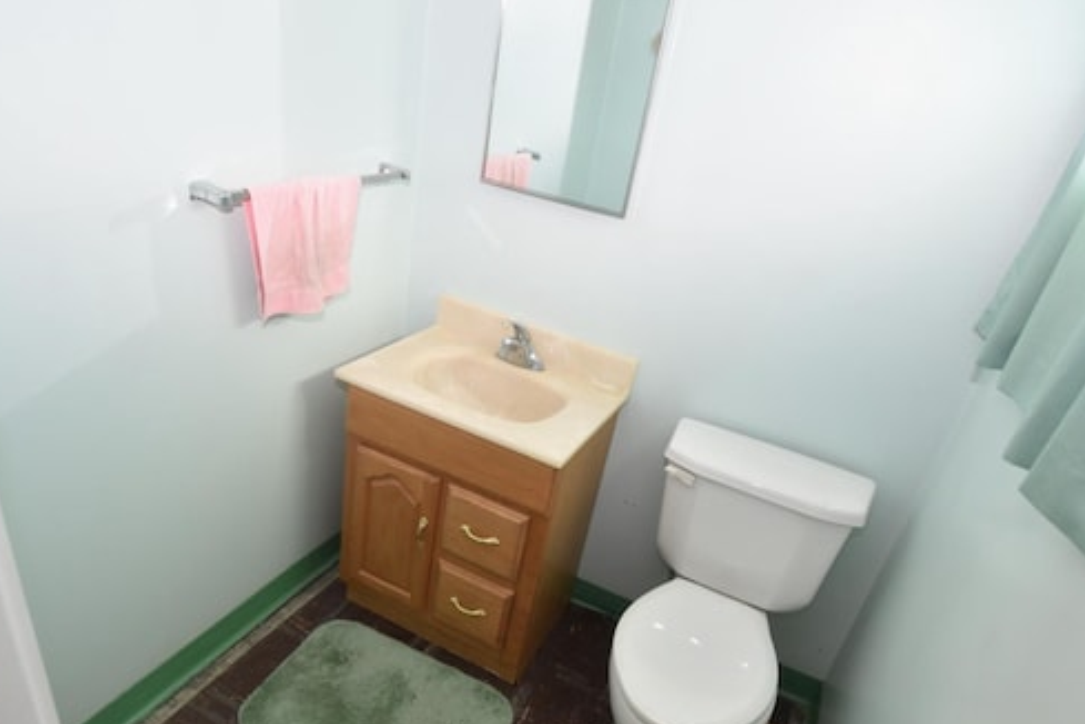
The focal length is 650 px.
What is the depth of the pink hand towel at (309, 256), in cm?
146.0
